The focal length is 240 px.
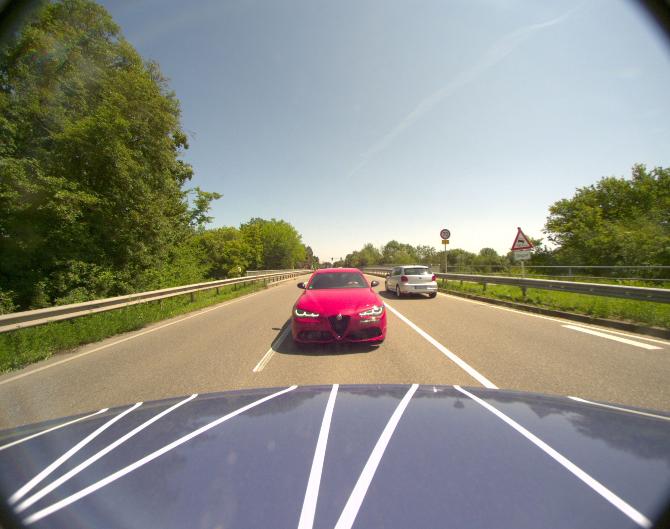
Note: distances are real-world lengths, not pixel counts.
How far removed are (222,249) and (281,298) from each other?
53.8 m

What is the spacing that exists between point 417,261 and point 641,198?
56.2 m

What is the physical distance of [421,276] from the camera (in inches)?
345

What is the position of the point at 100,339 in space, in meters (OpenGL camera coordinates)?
(-5.15, -1.58, -5.14)

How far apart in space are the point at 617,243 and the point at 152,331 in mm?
24812

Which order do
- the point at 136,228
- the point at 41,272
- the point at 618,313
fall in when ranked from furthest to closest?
the point at 136,228
the point at 41,272
the point at 618,313

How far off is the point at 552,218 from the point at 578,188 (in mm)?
3501

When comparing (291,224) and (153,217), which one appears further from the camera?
(291,224)

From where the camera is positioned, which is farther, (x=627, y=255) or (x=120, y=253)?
(x=627, y=255)

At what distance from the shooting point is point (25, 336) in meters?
4.21

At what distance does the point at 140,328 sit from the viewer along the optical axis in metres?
5.95

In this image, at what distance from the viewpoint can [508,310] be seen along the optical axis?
25.8ft

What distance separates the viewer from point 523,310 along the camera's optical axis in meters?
7.70

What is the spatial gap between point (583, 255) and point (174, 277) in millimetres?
27365

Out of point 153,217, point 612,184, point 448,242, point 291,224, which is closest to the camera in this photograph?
point 153,217

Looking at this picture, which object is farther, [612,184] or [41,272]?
[612,184]

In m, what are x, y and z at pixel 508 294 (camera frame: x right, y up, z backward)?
(7.04, -1.14, -9.64)

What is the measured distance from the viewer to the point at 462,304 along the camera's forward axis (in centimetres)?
919

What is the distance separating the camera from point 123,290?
9005 millimetres

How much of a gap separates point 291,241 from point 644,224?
213ft

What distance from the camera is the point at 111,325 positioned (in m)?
5.54

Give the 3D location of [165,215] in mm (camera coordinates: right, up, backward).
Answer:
(-9377, 2844, -12883)

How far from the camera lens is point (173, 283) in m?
11.4
